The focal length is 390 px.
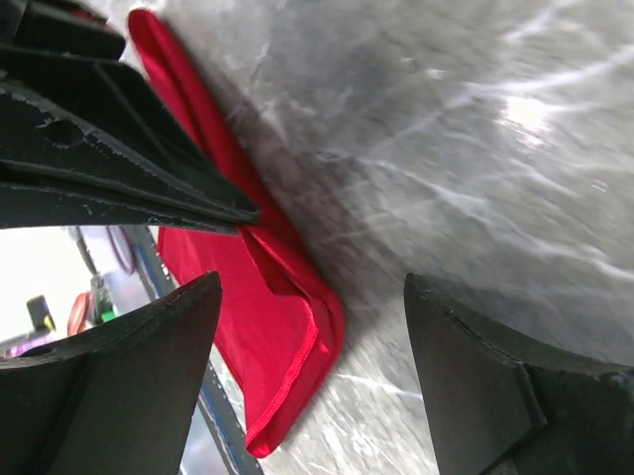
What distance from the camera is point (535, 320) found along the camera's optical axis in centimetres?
11.6

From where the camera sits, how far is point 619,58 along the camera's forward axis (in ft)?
0.278

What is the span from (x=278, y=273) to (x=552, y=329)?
0.104m

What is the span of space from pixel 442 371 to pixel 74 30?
0.499 ft

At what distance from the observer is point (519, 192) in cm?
11.0

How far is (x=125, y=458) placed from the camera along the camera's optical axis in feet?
0.271

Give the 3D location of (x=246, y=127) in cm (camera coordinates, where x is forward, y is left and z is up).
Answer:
(21.4, 4.3, 5.9)

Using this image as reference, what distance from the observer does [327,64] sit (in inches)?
6.05

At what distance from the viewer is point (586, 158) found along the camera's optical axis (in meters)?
0.095

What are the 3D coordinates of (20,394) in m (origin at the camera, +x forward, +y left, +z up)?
(0.054, 0.043, -0.022)

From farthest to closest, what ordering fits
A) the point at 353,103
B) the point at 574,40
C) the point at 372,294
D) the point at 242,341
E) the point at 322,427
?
1. the point at 242,341
2. the point at 322,427
3. the point at 372,294
4. the point at 353,103
5. the point at 574,40

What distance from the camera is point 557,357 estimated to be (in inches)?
2.80

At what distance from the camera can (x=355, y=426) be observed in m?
0.214

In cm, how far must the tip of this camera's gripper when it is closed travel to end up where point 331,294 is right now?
3.2

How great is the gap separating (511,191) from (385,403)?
0.122 m

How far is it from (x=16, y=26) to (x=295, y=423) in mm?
263

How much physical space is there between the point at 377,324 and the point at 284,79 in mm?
118

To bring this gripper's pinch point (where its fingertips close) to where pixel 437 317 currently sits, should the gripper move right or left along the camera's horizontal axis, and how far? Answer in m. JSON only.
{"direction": "right", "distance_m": 0.036}

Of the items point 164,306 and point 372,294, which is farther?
point 372,294

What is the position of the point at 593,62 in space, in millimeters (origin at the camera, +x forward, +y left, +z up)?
(88, -62, 40)

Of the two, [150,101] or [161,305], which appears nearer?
[161,305]

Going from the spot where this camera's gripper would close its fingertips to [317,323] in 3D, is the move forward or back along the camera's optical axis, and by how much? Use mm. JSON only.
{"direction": "forward", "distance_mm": 32}

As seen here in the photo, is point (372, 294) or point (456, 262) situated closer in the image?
point (456, 262)

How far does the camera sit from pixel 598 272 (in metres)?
0.100

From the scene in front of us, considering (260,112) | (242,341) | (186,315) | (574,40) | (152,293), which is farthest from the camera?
(152,293)

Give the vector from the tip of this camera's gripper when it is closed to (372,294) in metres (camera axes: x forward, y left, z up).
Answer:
(0.022, -0.027, -0.007)

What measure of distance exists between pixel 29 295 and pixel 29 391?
2815 millimetres
